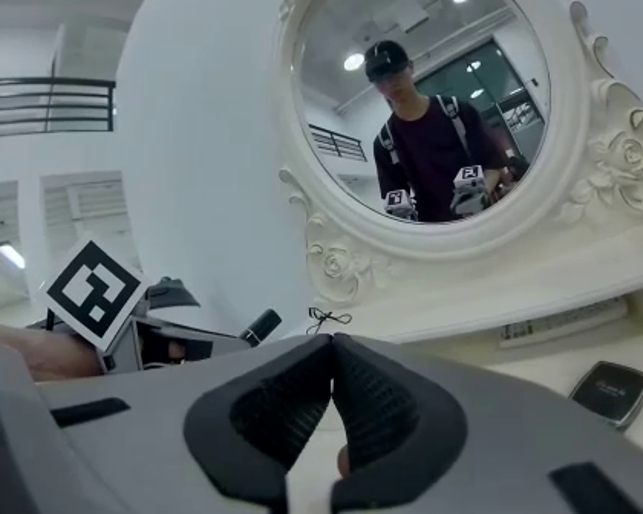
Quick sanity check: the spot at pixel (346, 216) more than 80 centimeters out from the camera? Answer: no
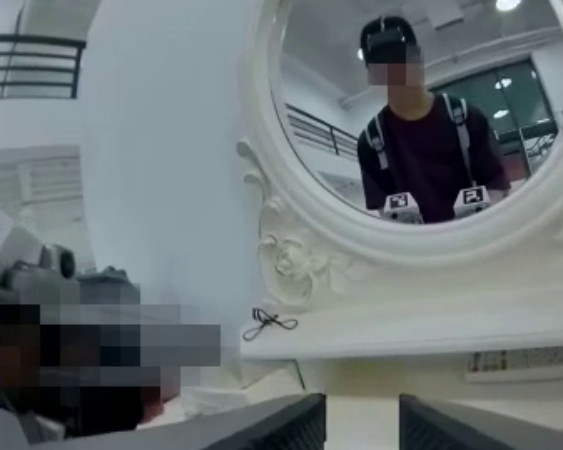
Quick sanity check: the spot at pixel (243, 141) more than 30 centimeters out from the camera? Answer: yes
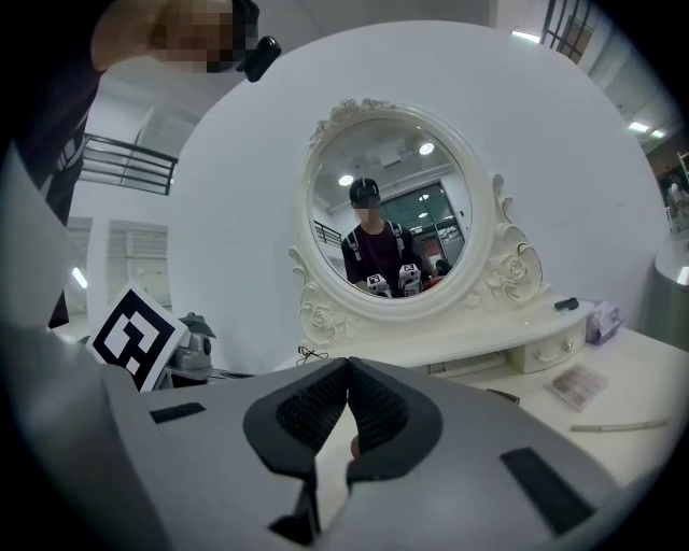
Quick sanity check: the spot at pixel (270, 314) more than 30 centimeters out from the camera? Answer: yes
